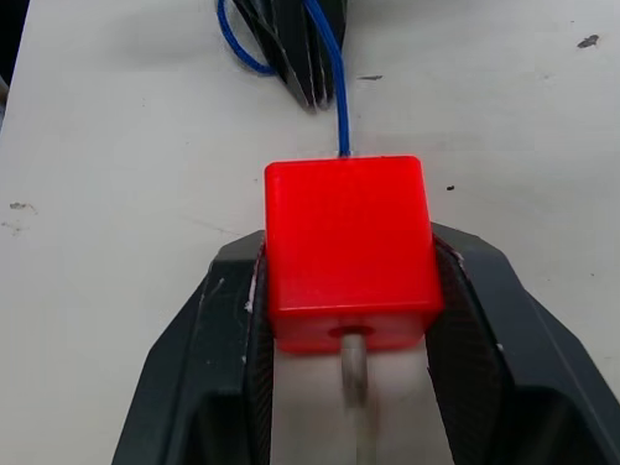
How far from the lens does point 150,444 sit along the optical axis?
56 mm

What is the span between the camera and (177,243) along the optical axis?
0.110m

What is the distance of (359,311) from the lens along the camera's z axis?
3.00 inches

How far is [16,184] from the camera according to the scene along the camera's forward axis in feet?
0.387

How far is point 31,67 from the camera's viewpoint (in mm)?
135

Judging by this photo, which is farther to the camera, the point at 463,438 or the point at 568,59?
the point at 568,59

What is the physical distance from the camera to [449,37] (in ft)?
0.431

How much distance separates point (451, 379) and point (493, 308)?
0.017 meters

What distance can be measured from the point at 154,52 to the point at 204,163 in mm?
42

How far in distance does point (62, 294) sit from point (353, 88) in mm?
84

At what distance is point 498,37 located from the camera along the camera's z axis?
0.432 feet

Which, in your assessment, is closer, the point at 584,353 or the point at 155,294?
the point at 584,353

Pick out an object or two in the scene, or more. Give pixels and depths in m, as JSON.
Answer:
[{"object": "red block", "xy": [348, 246], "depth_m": 0.081}]

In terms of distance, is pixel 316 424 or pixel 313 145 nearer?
pixel 316 424

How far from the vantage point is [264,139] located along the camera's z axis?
12.0cm

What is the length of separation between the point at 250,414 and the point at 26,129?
10.6cm

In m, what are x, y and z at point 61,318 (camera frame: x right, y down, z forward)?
(-0.053, 0.018, 0.103)

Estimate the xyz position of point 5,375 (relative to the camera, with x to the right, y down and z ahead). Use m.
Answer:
(-0.062, 0.029, 0.098)
